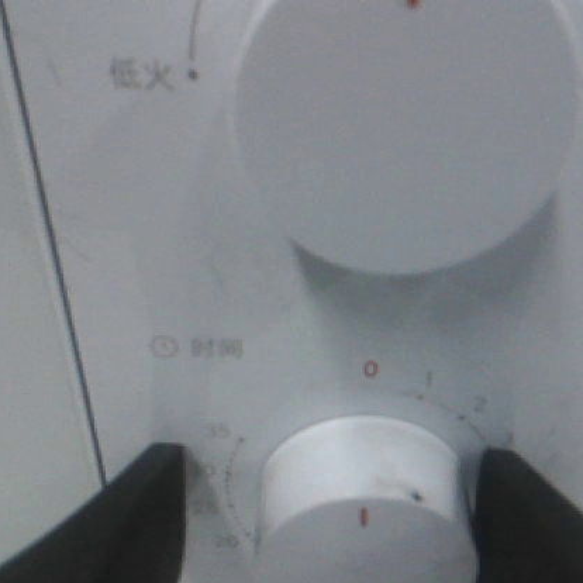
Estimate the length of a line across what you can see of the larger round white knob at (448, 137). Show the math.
Real span ~ 3.5 cm
Edges: (235, 137), (572, 137)
Span in the image = 572 - 235 = 337 px
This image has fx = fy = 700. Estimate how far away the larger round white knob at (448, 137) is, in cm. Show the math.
Depth = focal length * real span / span in the image = 700 * 3.5 / 337 = 7.3 cm
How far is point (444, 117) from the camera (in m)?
0.073
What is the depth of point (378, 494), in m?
0.103
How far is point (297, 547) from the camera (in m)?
0.108
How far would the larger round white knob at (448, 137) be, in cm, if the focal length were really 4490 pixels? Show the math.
Depth = focal length * real span / span in the image = 4490 * 3.5 / 337 = 46.6 cm
